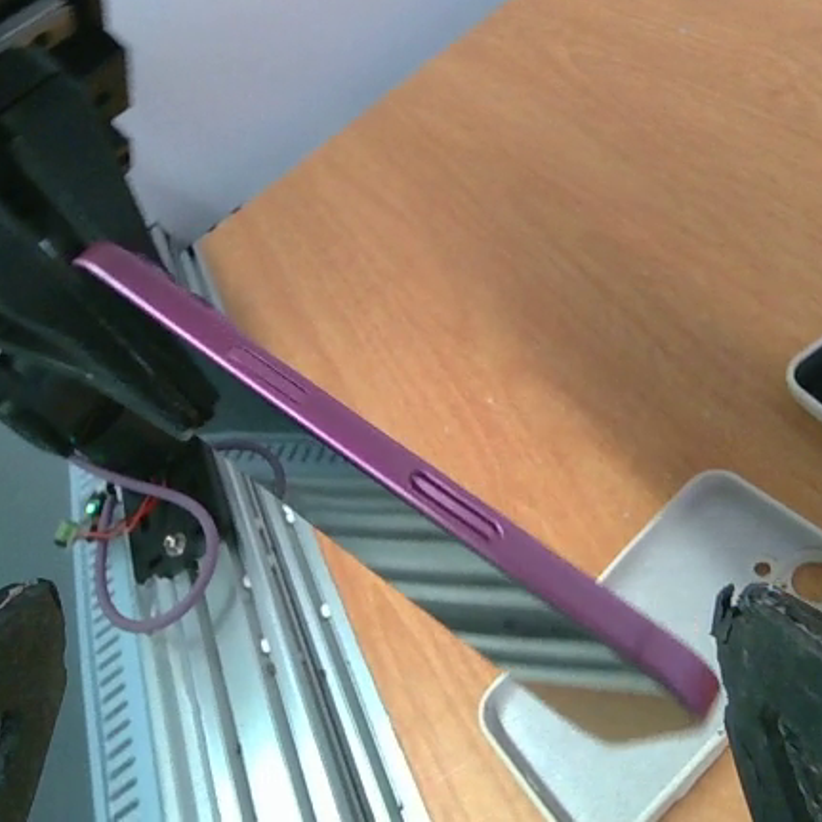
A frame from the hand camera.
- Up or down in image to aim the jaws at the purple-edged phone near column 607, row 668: down
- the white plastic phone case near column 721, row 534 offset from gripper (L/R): right by 13.9 cm
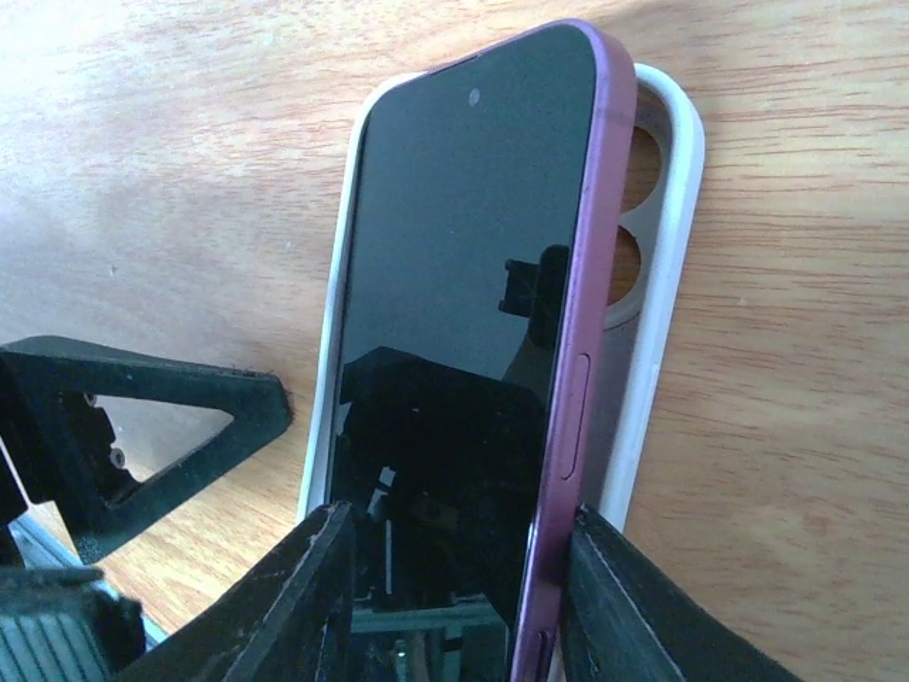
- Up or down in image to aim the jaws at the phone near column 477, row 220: up
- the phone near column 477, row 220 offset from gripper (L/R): right by 0.4 cm
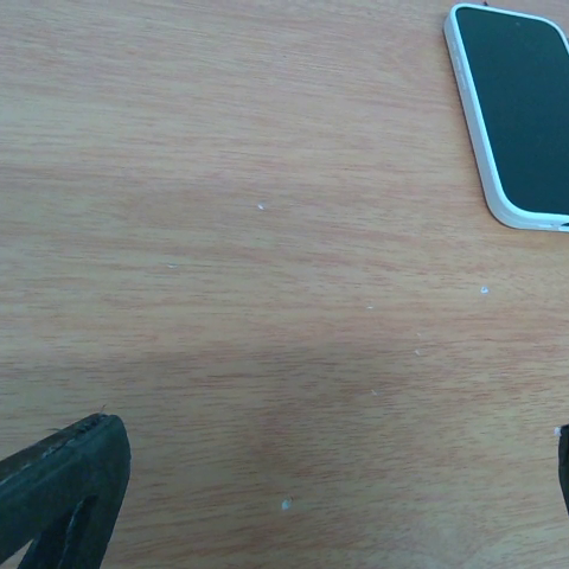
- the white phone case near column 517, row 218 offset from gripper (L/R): right by 7.6 cm
